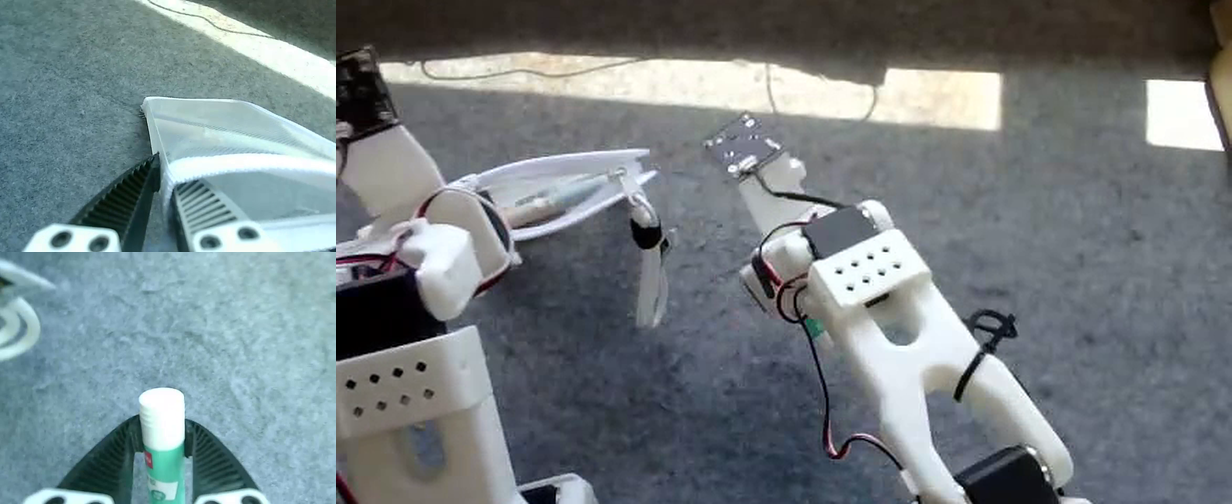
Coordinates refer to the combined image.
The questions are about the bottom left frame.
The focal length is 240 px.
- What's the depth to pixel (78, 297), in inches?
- ~6.4 in
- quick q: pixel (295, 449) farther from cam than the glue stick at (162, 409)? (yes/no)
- Yes
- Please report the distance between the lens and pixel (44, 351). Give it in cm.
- ~16.6 cm
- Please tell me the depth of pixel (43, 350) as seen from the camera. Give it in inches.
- ~6.5 in
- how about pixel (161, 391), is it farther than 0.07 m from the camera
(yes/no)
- Yes
